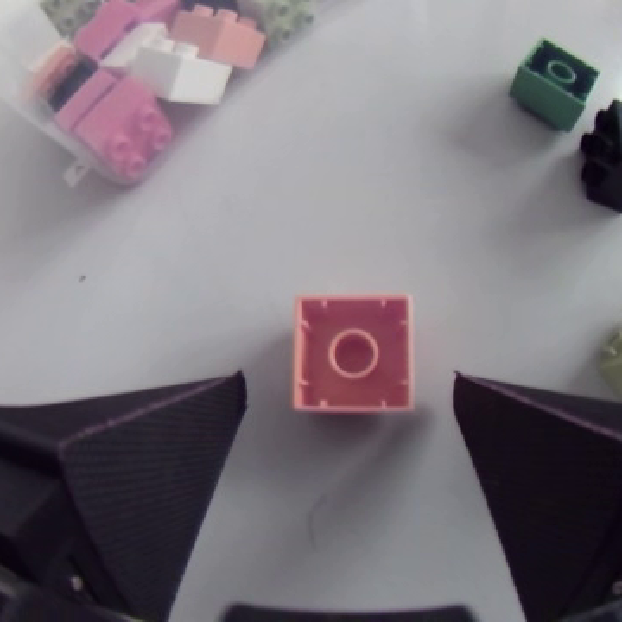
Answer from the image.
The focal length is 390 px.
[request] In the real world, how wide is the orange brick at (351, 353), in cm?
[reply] My estimate is 3.0 cm.
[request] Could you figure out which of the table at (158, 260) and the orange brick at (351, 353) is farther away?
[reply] The table sits farther back.
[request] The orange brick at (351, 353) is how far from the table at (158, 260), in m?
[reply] Roughly 0.086 m.
